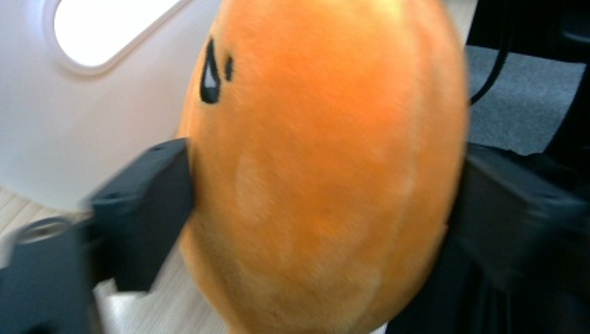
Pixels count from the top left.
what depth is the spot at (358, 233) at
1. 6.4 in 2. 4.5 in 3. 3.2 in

3.

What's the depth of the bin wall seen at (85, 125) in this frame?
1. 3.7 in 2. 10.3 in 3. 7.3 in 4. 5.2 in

3.

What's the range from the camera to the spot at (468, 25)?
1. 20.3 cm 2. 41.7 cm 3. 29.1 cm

3.

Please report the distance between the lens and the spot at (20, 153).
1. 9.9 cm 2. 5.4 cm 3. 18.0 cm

3.

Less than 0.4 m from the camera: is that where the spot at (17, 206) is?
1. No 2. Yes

2.

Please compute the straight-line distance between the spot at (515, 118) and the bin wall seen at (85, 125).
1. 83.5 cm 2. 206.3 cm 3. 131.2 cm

3.

